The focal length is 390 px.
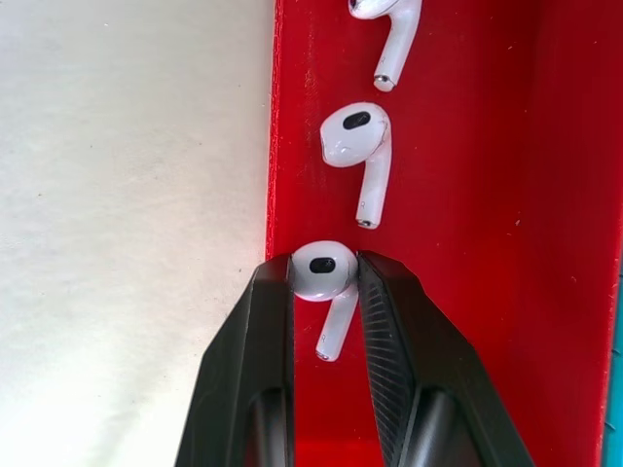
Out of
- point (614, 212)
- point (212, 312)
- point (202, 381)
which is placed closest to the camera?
point (202, 381)

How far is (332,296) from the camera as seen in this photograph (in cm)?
9.5

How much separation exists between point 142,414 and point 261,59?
10.9 cm

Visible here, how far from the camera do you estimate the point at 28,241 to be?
10.5 cm

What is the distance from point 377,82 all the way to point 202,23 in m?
0.049

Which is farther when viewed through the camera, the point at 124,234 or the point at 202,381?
the point at 124,234

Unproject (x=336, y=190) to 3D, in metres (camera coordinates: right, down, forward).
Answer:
(0.009, -0.012, 0.109)

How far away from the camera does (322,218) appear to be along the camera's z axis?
110 mm

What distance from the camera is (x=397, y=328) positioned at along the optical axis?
0.065 metres

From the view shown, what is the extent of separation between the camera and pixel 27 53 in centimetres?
9.9

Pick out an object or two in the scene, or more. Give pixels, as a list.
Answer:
- red tray (466,196)

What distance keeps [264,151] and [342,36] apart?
37 millimetres

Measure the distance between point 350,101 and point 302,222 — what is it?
36 millimetres

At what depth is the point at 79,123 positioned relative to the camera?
10.3 cm

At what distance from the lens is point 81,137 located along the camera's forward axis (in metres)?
0.103

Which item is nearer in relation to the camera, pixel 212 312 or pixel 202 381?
pixel 202 381

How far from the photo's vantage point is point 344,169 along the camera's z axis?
0.354 feet

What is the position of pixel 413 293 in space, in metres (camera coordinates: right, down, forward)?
(0.021, 0.012, 0.072)
